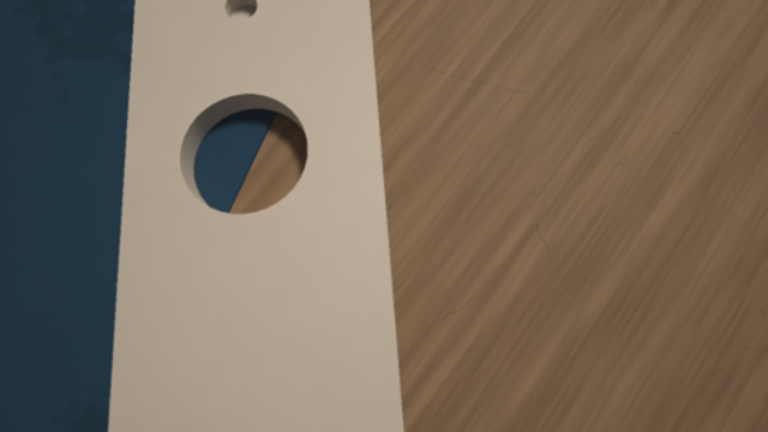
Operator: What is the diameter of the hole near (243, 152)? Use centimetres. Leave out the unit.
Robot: 4
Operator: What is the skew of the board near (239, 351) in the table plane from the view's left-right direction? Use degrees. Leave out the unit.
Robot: 86
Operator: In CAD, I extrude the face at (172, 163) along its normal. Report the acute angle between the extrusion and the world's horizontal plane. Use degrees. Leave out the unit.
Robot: 90
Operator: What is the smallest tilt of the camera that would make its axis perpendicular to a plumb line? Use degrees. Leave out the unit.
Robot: 76
